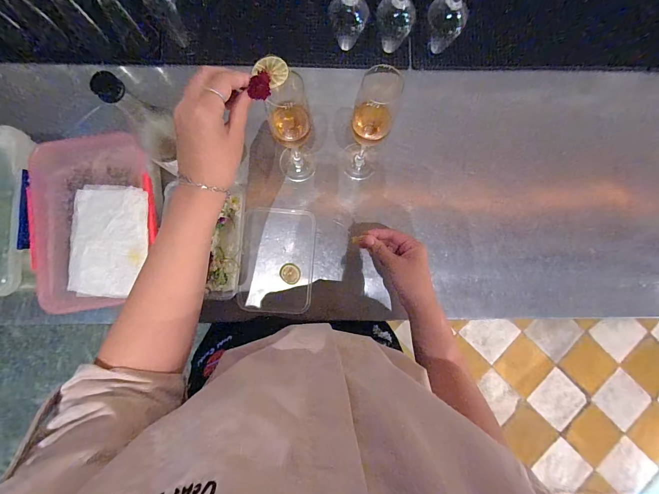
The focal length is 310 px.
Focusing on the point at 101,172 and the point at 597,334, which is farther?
the point at 597,334

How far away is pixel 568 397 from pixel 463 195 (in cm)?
117.6

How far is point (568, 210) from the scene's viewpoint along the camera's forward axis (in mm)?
556

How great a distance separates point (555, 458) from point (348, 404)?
1.438 meters

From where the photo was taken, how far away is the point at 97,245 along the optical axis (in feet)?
1.457

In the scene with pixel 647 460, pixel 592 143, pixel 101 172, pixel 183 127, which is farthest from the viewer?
pixel 647 460

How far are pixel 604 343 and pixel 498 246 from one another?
109.1 centimetres

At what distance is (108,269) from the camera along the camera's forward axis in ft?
1.452

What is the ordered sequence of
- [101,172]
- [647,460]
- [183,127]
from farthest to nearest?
[647,460] → [101,172] → [183,127]

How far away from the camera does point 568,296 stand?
0.552 metres

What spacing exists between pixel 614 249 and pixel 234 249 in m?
0.643

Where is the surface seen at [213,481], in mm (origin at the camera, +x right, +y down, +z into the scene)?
(-66, 133, 179)

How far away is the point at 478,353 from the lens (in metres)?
1.251

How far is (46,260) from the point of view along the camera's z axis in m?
0.456

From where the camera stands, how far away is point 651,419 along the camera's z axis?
47.06 inches

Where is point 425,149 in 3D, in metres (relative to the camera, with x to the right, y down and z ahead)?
(0.172, -0.175, 0.564)

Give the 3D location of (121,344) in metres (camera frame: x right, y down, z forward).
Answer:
(-0.197, 0.093, 0.298)

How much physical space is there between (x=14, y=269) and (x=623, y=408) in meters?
1.859

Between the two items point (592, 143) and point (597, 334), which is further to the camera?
point (597, 334)

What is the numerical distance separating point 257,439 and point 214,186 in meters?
0.228

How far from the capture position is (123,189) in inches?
17.99

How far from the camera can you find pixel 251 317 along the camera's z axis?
0.530 metres

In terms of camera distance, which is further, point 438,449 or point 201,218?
point 201,218
